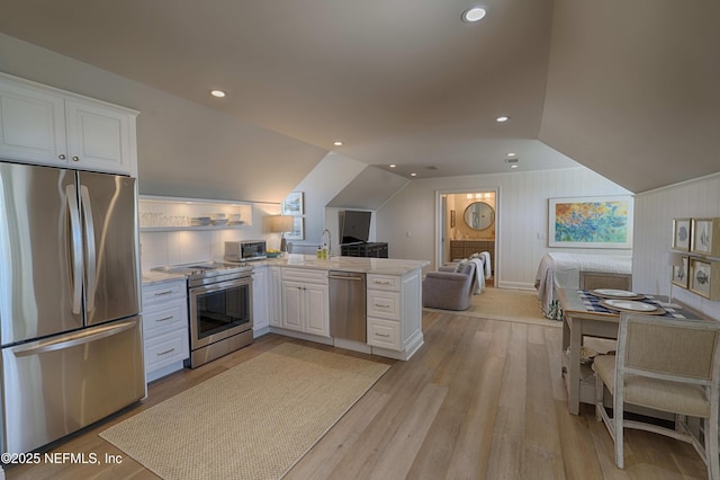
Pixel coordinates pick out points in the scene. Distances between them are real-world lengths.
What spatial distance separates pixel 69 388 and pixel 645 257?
5.47m

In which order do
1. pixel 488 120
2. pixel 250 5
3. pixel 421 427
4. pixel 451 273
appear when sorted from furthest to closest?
pixel 451 273 → pixel 488 120 → pixel 421 427 → pixel 250 5

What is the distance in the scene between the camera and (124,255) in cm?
250

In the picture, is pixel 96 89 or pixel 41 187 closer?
pixel 41 187

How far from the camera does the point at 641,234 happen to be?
376 centimetres

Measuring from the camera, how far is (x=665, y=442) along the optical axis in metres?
2.14

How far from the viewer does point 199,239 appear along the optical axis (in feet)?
13.4

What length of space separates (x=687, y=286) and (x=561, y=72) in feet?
6.20

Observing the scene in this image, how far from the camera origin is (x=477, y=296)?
247 inches

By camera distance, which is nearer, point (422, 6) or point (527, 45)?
point (422, 6)

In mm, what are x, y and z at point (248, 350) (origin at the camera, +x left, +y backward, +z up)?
(1300, -3721, -1287)

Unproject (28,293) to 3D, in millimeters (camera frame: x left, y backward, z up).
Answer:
(2095, -2025, -338)

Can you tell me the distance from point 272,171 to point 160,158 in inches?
59.3

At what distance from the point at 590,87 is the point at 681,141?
0.64 metres

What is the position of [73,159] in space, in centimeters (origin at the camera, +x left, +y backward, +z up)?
(201, -225, 57)

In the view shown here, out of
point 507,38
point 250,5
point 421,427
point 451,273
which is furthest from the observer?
point 451,273

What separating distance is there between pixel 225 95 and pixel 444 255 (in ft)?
21.6

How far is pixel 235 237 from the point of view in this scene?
4.61 meters

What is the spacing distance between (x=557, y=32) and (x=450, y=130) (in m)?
2.00

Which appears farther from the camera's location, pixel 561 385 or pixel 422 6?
pixel 561 385

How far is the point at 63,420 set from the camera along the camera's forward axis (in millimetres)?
2174

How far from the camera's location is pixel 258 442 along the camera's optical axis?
7.10 ft

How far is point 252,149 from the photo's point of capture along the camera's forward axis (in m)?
3.92
